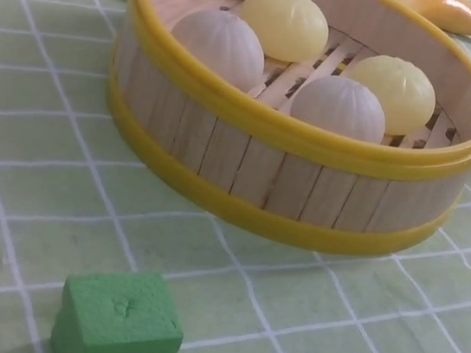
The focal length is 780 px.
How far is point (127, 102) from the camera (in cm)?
40.7
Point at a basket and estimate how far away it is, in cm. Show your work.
Pixel: (334, 194)
Endpoints: (125, 23), (465, 180)
Apparent span = sqrt((465 - 125)^2 + (180 - 23)^2) = 374 px
Actual span ≈ 19.7 cm
Distance from the camera = focal length * actual span / apparent span = 780 * 19.7 / 374 = 41.1 cm
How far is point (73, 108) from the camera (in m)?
0.412
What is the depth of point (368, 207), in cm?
39.4
